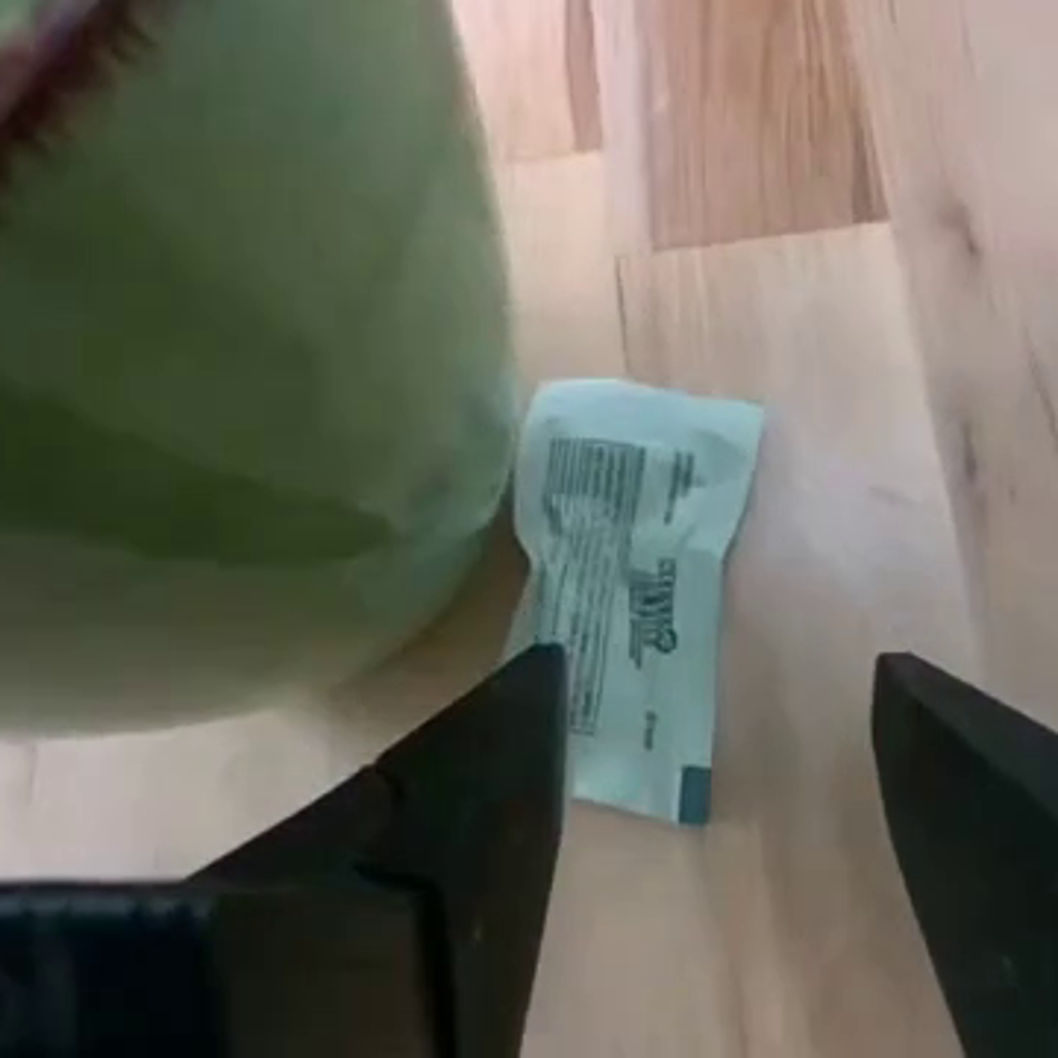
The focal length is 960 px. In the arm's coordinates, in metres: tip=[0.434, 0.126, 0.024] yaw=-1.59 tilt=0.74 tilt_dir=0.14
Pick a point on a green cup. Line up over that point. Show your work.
Green cup: pixel (51, 351)
Spot straight below the gripper: (747, 741)
Offset right in the image: about -0.029 m
Offset up in the image: about 0.002 m
Image right, in the arm's axes = (cos(yaw), sin(yaw)) = (cos(-1.59), sin(-1.59)) = (-0.019, -1.000)
Image up, in the arm's axes = (-sin(yaw), cos(yaw)) = (1.000, -0.019)
Move = offset right * image right + offset up * image up = -0.029 * (-0.019, -1.000) + 0.002 * (1.000, -0.019) = (0.003, 0.029) m
Goal = tip + move = (0.434, 0.126) + (0.003, 0.029) = (0.437, 0.155) m
Length of the move = sqrt(0.003^2 + 0.029^2) = 0.029 m
Already lined up (within 0.02 m)? 0.029 >= 0.02, so no
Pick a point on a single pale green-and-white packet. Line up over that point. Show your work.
Single pale green-and-white packet: pixel (639, 589)
Spot straight below the gripper: (747, 741)
Offset right in the image: about -0.014 m
Offset up in the image: about 0.022 m
Image right, in the arm's axes = (cos(yaw), sin(yaw)) = (cos(-1.59), sin(-1.59)) = (-0.019, -1.000)
Image up, in the arm's axes = (-sin(yaw), cos(yaw)) = (1.000, -0.019)
Move = offset right * image right + offset up * image up = -0.014 * (-0.019, -1.000) + 0.022 * (1.000, -0.019) = (0.022, 0.014) m
Goal = tip + move = (0.434, 0.126) + (0.022, 0.014) = (0.456, 0.140) m
Length of the move = sqrt(0.022^2 + 0.014^2) = 0.026 m
Already lined up (within 0.02 m)? 0.026 >= 0.02, so no
